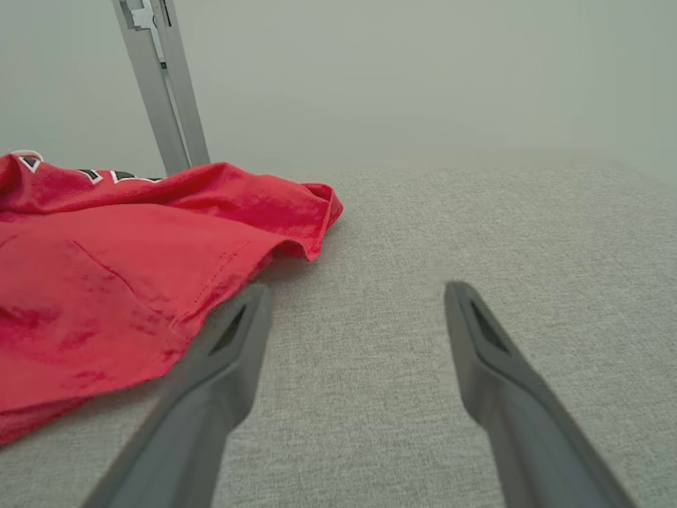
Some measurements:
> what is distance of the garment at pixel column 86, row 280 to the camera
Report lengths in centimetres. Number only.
22
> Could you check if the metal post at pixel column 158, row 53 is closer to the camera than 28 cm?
nope
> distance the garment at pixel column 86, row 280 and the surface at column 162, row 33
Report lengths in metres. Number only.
0.52
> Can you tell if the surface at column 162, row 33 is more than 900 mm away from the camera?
nope
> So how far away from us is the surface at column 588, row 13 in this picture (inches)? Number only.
25
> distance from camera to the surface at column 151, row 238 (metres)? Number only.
0.23
